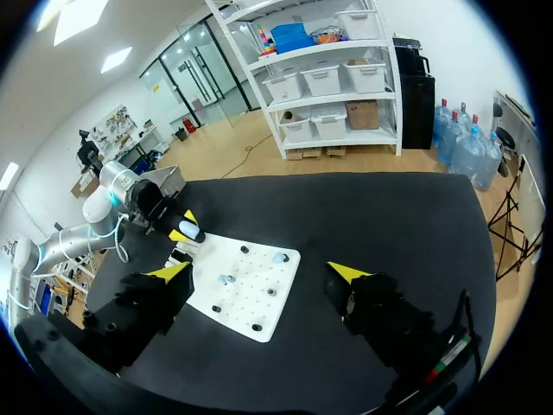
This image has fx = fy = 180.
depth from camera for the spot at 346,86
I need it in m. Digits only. 1.18
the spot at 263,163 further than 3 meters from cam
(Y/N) N
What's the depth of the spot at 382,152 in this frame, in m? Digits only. 1.36
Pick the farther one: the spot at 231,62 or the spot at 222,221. spot at 231,62
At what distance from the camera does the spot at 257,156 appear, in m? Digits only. 2.07
